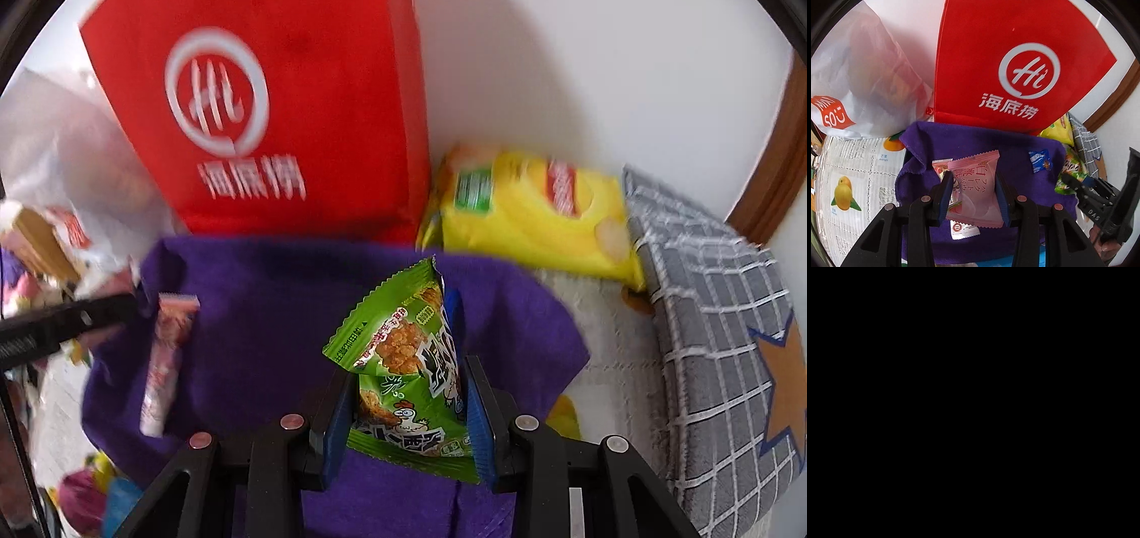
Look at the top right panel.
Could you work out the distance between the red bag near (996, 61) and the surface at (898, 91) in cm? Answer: 13.0 cm.
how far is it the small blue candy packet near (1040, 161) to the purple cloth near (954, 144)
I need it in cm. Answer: 17.7 cm.
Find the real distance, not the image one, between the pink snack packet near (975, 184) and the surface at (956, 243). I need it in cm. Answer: 11.1 cm.
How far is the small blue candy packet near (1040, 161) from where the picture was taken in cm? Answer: 23.5 cm.
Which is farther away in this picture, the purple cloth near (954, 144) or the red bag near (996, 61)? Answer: The purple cloth.
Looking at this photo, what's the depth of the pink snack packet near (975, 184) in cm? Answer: 11.4 cm.
